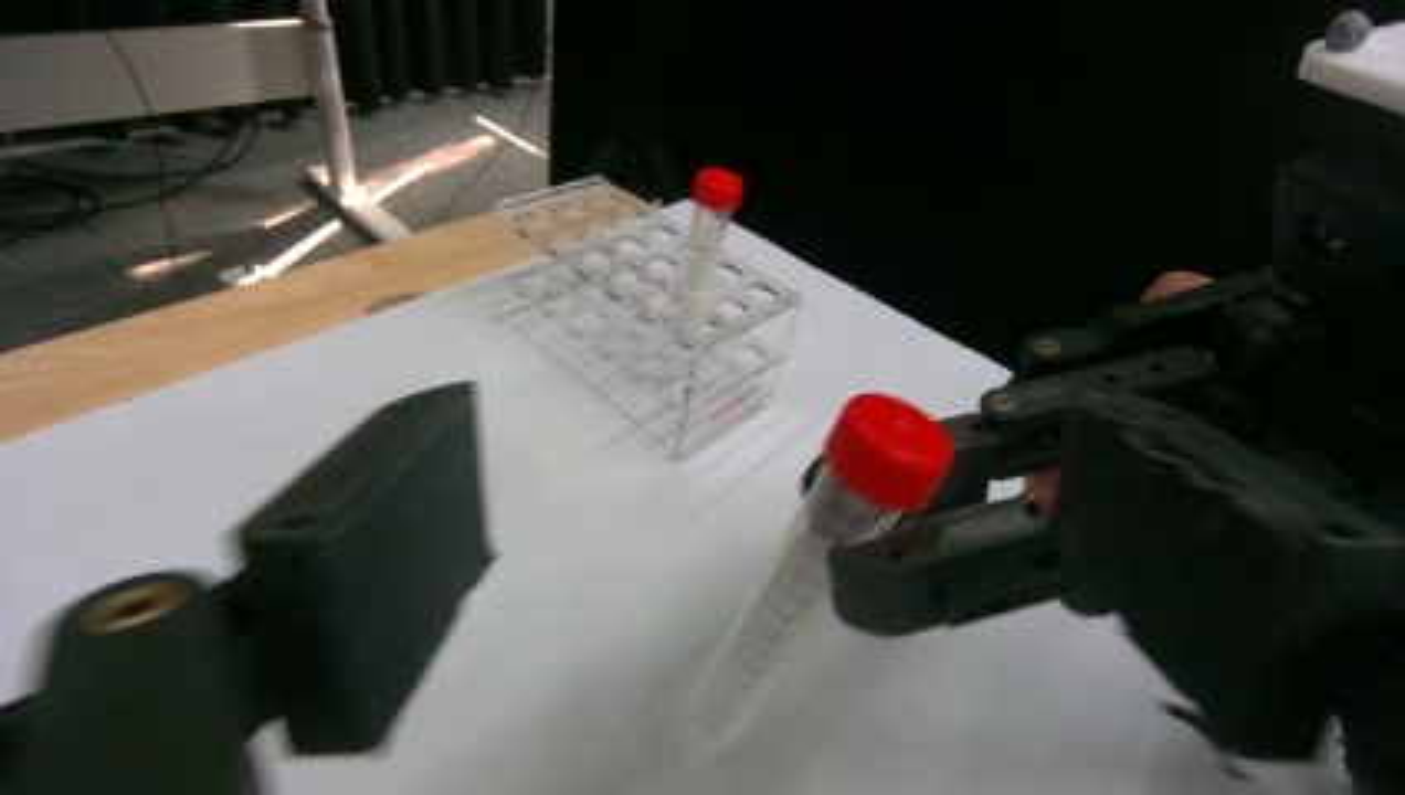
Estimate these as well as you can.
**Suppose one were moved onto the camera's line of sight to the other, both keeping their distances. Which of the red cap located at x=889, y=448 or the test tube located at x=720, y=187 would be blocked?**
The test tube

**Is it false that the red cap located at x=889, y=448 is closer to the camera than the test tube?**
No

